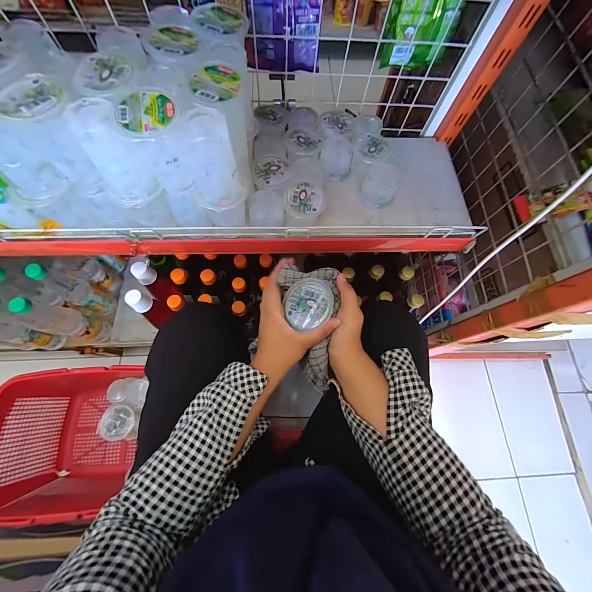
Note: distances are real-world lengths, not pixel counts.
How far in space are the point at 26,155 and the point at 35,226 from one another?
5.86 inches

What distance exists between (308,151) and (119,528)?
1.802ft

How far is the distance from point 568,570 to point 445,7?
139.1cm

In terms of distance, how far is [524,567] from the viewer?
227 mm

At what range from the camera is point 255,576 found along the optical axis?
179 millimetres

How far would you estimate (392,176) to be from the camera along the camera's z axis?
455mm

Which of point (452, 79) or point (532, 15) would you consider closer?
point (532, 15)

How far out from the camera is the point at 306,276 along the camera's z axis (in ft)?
1.188

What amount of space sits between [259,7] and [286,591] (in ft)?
2.361

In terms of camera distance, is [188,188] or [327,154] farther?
[327,154]

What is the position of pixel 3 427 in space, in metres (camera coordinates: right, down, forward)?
(-0.675, 0.304, 0.613)

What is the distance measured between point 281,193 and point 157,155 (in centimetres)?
18.4

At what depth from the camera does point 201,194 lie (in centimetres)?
35.8

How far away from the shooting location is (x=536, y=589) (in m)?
0.211

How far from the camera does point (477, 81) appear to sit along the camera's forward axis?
17.46 inches

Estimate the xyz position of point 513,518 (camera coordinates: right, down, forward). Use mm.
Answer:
(656, 671, 801)

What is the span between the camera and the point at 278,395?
1.075 metres

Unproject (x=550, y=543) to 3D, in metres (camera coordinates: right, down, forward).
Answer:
(0.755, 0.735, 0.788)

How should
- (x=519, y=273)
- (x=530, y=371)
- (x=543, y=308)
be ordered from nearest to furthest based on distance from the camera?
(x=543, y=308) → (x=519, y=273) → (x=530, y=371)

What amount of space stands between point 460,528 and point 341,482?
119mm

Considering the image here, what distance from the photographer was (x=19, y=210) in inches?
14.67

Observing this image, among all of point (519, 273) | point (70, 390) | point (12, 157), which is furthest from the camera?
point (70, 390)
